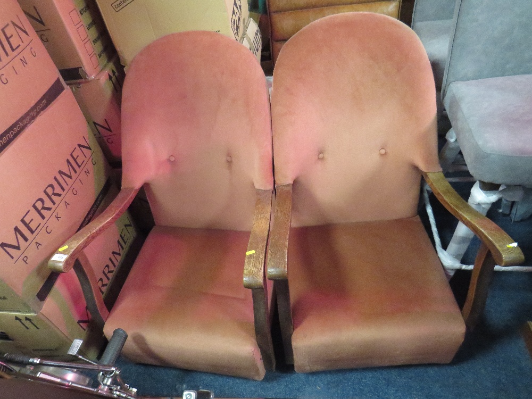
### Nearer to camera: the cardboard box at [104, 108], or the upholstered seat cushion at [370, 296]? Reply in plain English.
The upholstered seat cushion, it seems.

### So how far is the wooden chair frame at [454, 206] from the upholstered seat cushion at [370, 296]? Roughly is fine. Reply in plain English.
0.3 m

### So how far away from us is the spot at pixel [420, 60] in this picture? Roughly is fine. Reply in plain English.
1.2 m, roughly.

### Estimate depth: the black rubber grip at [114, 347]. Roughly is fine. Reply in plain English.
Depth: 1.2 m.

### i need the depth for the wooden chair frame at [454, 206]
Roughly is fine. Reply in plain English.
Roughly 1.2 m from the viewpoint.

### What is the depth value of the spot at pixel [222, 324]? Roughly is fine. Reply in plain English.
It's roughly 1.2 m from the lens.

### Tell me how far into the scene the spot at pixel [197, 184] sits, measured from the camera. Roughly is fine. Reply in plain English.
Somewhere near 1.4 m.

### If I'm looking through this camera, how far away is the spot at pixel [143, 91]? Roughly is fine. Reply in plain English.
Roughly 1.3 m from the viewpoint.

